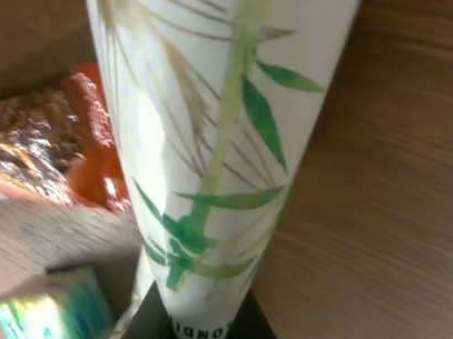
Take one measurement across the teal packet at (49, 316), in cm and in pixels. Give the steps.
Real size ≈ 5.0 cm
Endpoints: (1, 325), (108, 307)
Apparent size = √((108 - 1)² + (325 - 307)²) = 109 px
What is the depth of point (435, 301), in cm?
9.4
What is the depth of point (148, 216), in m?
0.068
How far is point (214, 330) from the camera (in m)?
0.067
